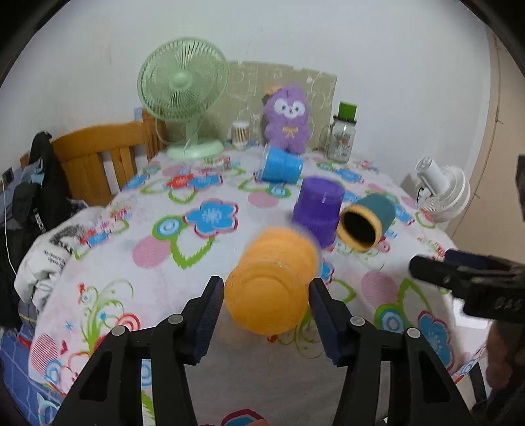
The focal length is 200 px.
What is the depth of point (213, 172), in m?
0.422
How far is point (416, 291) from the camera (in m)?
0.205
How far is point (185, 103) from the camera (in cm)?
37.2
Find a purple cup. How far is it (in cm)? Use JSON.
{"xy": [318, 206], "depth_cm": 22.1}
